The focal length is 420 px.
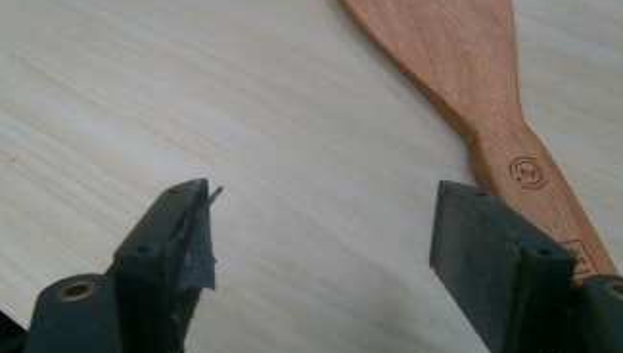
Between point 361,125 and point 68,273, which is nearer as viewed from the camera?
point 68,273

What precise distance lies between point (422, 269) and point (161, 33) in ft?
0.478

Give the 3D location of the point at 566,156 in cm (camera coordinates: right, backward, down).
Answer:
(9.6, -16.4, -0.8)

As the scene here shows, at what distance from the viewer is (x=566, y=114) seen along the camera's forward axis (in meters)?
0.173

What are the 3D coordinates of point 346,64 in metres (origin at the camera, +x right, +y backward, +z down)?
(0.014, -0.180, -0.048)

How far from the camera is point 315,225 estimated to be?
151 mm

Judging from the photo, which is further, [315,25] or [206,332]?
[315,25]

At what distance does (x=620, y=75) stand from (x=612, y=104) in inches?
0.63

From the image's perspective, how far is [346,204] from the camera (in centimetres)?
15.5

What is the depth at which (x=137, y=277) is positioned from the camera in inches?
2.58

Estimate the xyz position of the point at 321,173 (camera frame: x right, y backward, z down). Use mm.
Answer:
(3, -160, -1)

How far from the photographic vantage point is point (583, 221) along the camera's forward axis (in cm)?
14.4

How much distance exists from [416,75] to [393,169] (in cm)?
4.0

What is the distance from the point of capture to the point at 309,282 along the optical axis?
142 millimetres

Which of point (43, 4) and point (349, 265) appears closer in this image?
point (349, 265)

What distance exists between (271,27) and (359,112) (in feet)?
0.185

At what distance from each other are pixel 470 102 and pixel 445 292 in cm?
7.3

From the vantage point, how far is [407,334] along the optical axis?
136mm

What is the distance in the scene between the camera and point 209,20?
0.604 ft

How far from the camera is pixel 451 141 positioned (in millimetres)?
167

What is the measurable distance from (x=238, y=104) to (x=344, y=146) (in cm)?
4.6
